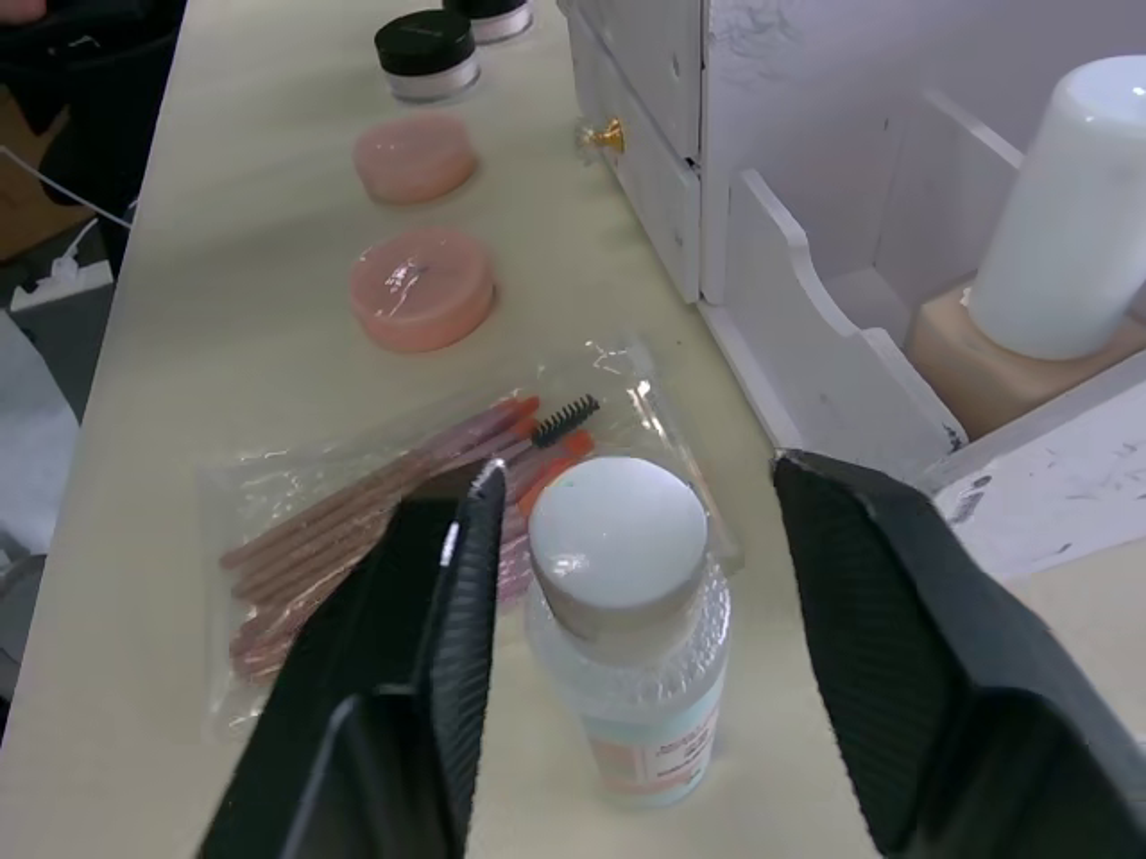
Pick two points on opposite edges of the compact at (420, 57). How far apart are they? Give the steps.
True size: about 4.7 cm
Endpoints: (382, 67), (473, 44)
Size in the image = sqrt((473 - 382)^2 + (67 - 44)^2) = 94 px
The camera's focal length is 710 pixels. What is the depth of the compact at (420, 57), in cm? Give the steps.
Distance = focal length * true size / size in the image = 710 * 4.7 / 94 = 35.5 cm
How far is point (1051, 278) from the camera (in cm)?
11.9
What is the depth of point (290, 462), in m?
0.22
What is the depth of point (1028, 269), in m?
0.12
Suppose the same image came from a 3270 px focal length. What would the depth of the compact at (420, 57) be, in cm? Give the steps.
Distance = focal length * true size / size in the image = 3270 * 4.7 / 94 = 163.5 cm
